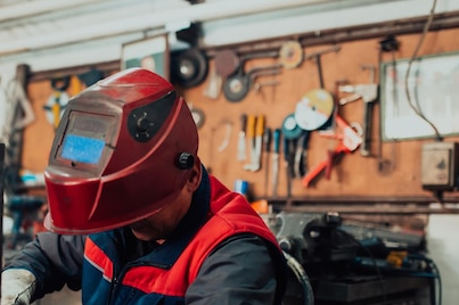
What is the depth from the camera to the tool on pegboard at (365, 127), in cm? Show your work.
Edges: (360, 66), (371, 154)
Actual span across the line of sight ~ 34.4 cm
Span in pixels = sqrt((371 - 360)**2 + (154 - 66)**2) = 89 px
Focal length ~ 690 px
Distance = focal length * actual span / span in pixels = 690 * 34.4 / 89 = 266.7 cm
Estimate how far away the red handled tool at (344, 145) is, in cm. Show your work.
Edges: (355, 126), (303, 186)
Actual span across the line of sight ~ 31.6 cm
Span in pixels = sqrt((355 - 303)**2 + (186 - 126)**2) = 79 px
Distance = focal length * actual span / span in pixels = 690 * 31.6 / 79 = 276.0 cm
